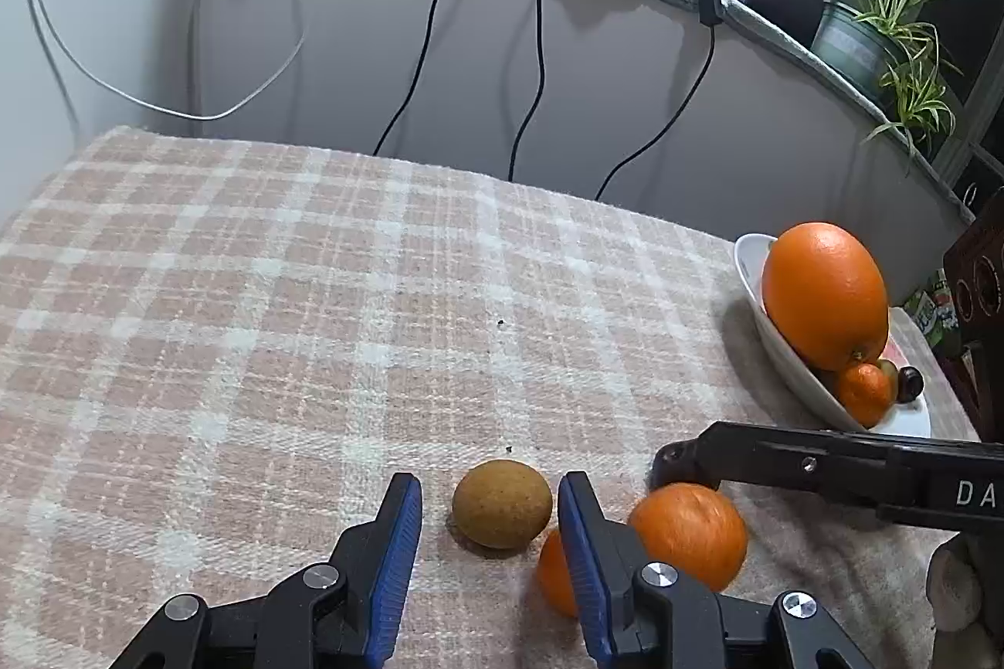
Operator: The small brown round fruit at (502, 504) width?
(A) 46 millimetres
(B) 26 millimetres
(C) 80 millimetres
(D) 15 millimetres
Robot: (B) 26 millimetres
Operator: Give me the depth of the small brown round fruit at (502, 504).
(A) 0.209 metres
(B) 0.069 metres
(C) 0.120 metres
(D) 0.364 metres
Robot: (C) 0.120 metres
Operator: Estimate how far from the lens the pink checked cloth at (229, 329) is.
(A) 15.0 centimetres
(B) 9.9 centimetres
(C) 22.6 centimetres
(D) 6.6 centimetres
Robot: (A) 15.0 centimetres
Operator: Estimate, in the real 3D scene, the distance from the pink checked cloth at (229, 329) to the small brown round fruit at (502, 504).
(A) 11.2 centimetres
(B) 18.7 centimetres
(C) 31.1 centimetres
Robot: (A) 11.2 centimetres
